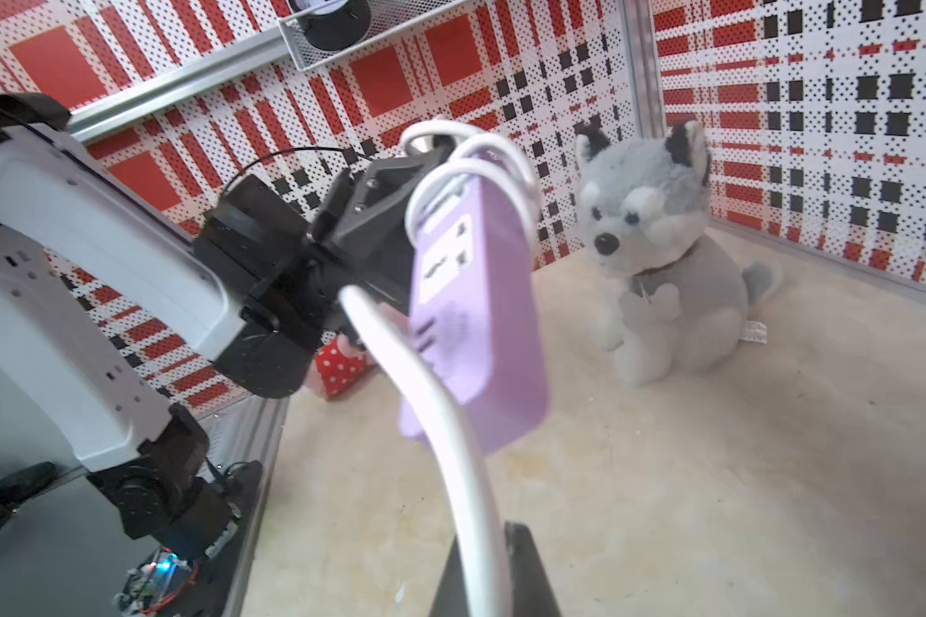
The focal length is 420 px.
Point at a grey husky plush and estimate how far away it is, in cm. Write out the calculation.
Pixel: (683, 294)
Opposite edges: (664, 140), (694, 370)
Size in pixels = √((694 − 664)² + (370 − 140)²) = 232 px
Physical size ≈ 21.1 cm
Distance = focal length × physical size / size in pixels = 420 × 21.1 / 232 = 38.2 cm
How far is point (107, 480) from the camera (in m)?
0.382
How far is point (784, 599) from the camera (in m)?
0.266
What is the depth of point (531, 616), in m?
0.067
